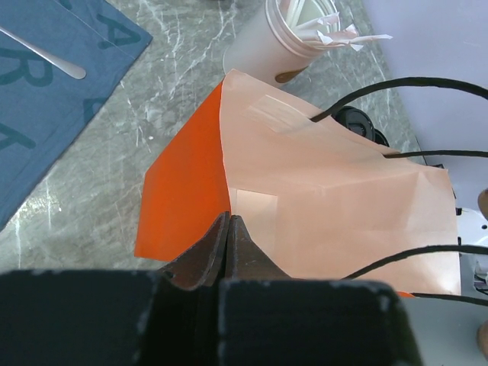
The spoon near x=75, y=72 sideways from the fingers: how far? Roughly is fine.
left: 8 in

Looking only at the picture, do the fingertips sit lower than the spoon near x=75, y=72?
yes

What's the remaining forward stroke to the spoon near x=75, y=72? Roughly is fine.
10 in

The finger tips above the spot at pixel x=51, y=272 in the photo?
yes

